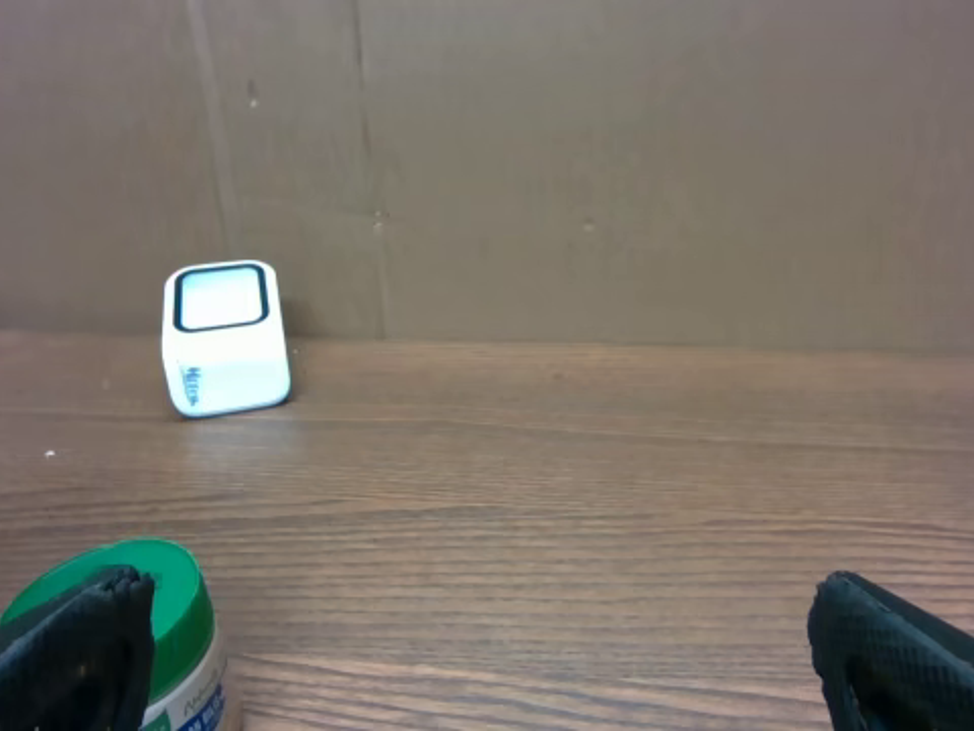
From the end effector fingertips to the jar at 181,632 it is 0.177 m.
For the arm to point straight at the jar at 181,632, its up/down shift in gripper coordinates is 0.105 m down.
